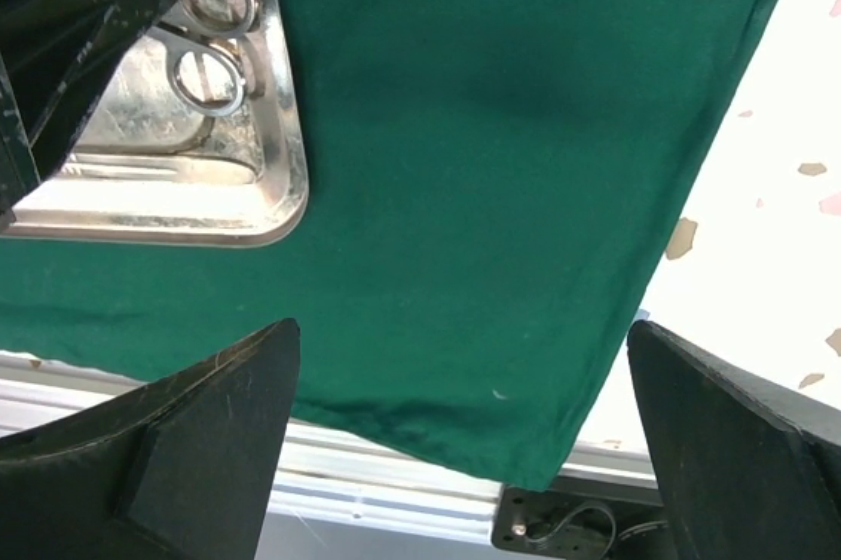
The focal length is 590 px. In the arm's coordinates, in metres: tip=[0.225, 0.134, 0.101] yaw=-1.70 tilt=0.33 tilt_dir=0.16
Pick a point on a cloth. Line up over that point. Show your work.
Cloth: at (520, 66)
Where the gripper would land: (487, 183)
Gap right in the picture ~ 0.010 m
Gap up in the picture ~ 0.046 m
Picture right, in the arm's axes = (cos(yaw), sin(yaw)) = (cos(-1.70), sin(-1.70)) = (-0.129, -0.992)
Picture up, in the arm's axes = (-sin(yaw), cos(yaw)) = (0.992, -0.129)
Move = gap right * picture right + gap up * picture up = 0.010 * (-0.129, -0.992) + 0.046 * (0.992, -0.129) = (0.044, -0.016) m
New position = tip + move = (0.225, 0.134) + (0.044, -0.016) = (0.269, 0.118) m
Distance to move = sqrt(0.044**2 + (-0.016)**2) = 0.047 m
Lined up already (within 0.02 m)? 0.047 >= 0.02, so no
